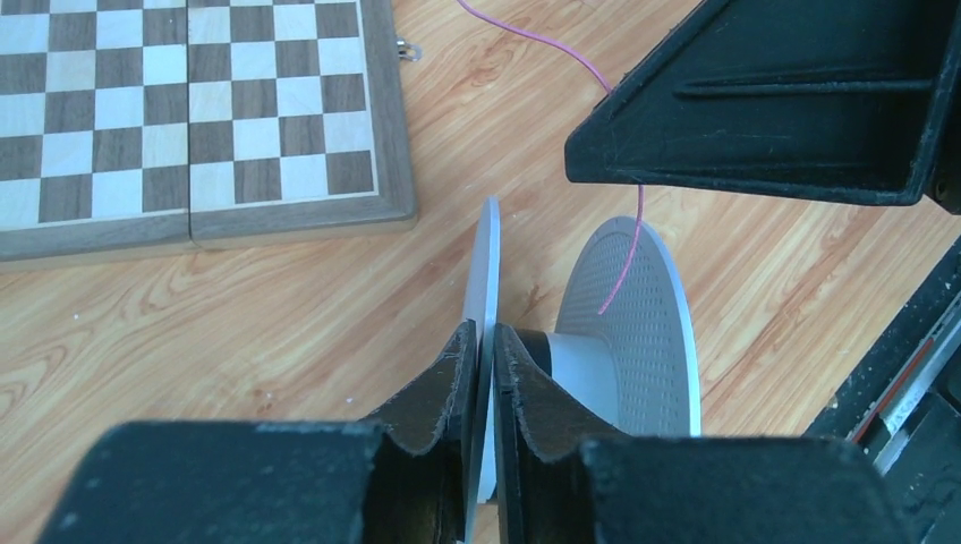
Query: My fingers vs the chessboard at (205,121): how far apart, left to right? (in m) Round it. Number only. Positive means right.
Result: -0.19
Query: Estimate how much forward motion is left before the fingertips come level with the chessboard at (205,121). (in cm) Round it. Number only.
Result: 21
